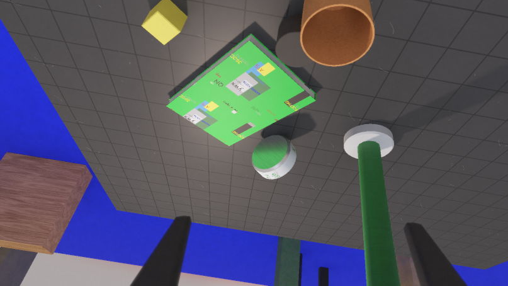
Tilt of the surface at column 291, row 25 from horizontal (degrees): 90
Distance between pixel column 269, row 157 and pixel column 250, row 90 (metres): 0.142
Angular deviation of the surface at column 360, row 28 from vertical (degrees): 2
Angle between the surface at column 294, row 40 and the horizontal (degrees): 0
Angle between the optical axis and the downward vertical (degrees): 55
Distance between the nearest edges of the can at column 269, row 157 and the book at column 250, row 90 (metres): 0.028
